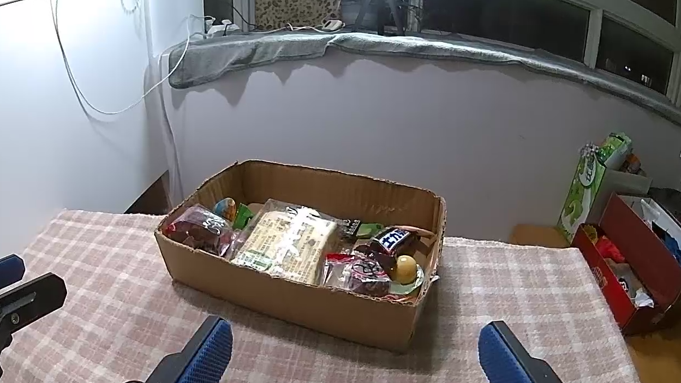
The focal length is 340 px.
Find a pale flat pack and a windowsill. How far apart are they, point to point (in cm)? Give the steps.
Pale flat pack: pixel (291, 245), depth ~ 31.0 cm
Windowsill: pixel (405, 46), depth ~ 62.5 cm
Offset across the image ~ 43.3 cm
Depth offset = 62.5 - 31.0 = 31.5 cm
Straight-line distance = sqrt(offset across the image**2 + depth offset**2) = sqrt(43.3**2 + 31.5**2) = 53.5 cm
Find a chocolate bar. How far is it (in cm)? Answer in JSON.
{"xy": [394, 239], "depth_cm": 32.7}
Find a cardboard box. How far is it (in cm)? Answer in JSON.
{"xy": [291, 300], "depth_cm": 25.9}
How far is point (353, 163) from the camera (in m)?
0.791
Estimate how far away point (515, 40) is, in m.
1.193
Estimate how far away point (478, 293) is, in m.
0.318
